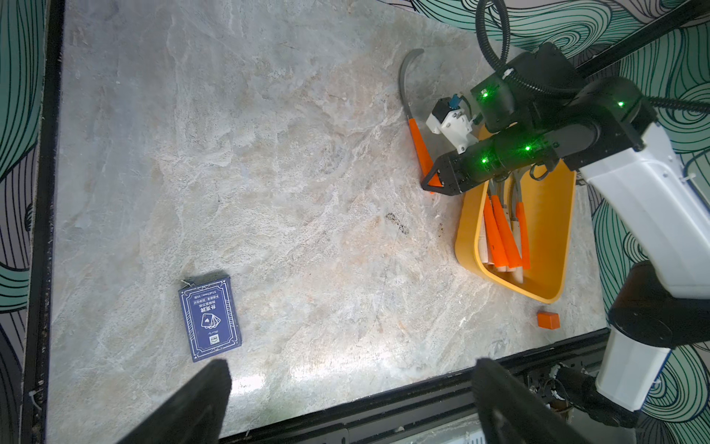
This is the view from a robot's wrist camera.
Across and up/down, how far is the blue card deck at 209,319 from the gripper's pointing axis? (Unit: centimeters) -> Left by 18.9 cm / down by 16.7 cm.
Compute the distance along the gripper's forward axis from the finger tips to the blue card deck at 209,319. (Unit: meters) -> 0.183 m.
